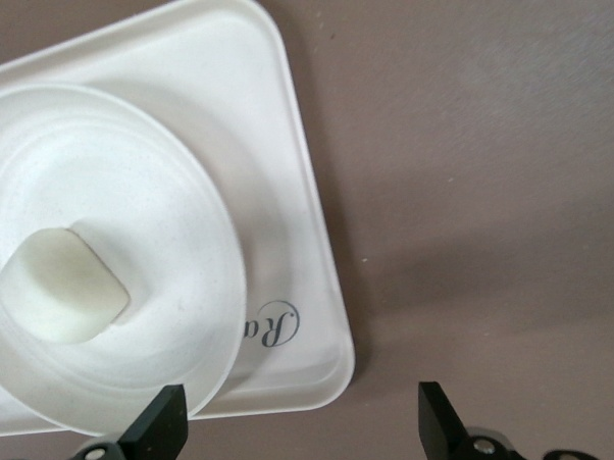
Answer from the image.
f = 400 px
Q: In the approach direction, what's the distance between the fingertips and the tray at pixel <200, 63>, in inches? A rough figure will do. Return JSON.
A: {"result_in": 2}
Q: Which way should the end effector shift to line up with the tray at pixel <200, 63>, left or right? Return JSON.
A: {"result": "left"}
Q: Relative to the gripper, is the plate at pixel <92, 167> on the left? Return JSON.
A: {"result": true}
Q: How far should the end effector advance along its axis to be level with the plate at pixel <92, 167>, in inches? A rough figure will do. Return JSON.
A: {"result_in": 3}
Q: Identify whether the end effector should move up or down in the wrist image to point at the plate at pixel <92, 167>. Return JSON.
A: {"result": "up"}
